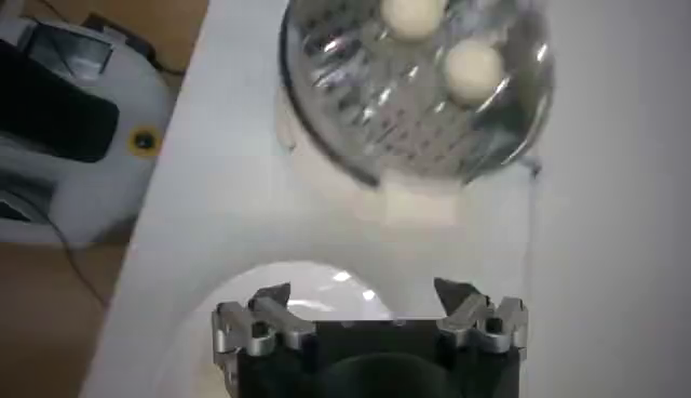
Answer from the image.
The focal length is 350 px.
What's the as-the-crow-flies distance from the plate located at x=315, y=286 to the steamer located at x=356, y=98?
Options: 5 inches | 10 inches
10 inches
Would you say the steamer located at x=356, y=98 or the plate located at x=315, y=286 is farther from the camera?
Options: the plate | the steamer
the plate
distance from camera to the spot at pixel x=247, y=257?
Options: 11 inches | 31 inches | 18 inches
18 inches
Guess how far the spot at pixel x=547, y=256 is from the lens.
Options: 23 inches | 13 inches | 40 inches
23 inches
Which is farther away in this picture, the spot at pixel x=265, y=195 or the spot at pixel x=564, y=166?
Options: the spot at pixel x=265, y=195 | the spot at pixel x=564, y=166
the spot at pixel x=564, y=166
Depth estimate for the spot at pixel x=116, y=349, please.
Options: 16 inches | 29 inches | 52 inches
16 inches
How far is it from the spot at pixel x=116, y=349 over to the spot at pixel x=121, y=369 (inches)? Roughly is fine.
1 inch
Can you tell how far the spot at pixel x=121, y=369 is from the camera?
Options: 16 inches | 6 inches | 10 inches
16 inches
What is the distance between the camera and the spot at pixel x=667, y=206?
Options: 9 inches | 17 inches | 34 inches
17 inches
